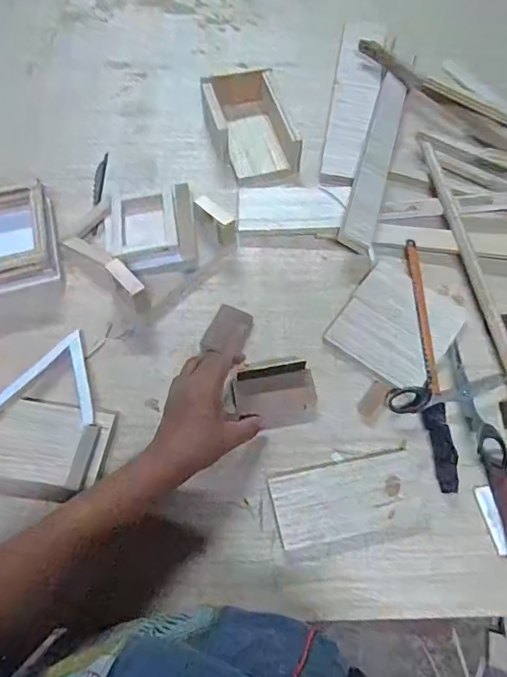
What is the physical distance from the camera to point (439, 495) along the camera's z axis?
18.12 inches

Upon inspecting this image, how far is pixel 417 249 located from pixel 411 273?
40mm

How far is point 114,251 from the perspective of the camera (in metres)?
0.549

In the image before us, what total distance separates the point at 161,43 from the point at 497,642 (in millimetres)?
1481

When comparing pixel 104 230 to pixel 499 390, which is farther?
pixel 104 230

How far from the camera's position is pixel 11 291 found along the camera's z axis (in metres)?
0.535

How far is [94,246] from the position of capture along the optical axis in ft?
1.876

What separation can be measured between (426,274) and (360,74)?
385 mm

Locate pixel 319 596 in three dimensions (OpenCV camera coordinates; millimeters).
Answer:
(62, 242, 417)

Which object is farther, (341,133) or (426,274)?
(341,133)

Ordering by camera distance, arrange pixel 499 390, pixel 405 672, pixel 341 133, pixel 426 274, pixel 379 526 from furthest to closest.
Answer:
pixel 405 672
pixel 341 133
pixel 426 274
pixel 499 390
pixel 379 526

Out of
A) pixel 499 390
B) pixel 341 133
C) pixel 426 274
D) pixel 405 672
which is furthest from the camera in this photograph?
pixel 405 672

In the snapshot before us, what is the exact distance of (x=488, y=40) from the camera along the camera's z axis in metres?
0.856

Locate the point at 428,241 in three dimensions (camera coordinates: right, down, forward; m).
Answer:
(0.231, -0.128, 0.584)

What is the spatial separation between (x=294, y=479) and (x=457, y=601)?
0.617 feet

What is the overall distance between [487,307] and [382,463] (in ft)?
0.761

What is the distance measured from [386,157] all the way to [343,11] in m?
0.437

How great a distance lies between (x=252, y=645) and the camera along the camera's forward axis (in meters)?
0.327

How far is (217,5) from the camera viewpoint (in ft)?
2.774

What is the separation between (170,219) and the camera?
1.884 feet

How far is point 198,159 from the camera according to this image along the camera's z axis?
0.671 metres

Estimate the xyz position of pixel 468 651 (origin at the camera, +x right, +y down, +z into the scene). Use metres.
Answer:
(0.520, 0.755, 1.069)

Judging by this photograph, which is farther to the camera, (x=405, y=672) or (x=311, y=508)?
(x=405, y=672)
